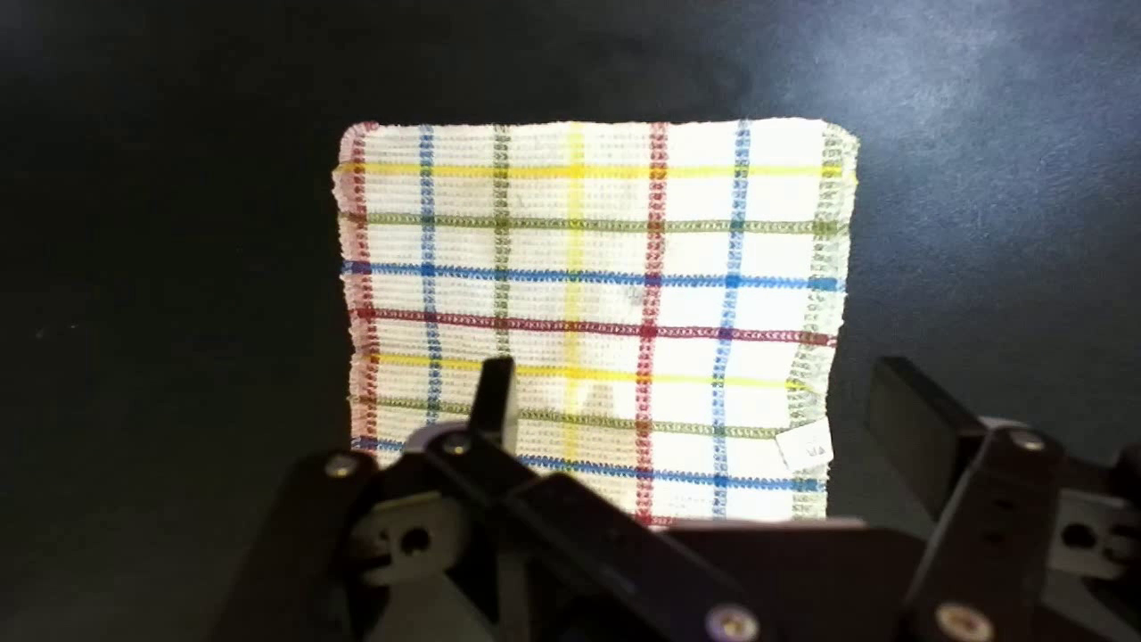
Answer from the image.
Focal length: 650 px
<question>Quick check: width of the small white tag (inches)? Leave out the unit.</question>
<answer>1.1</answer>
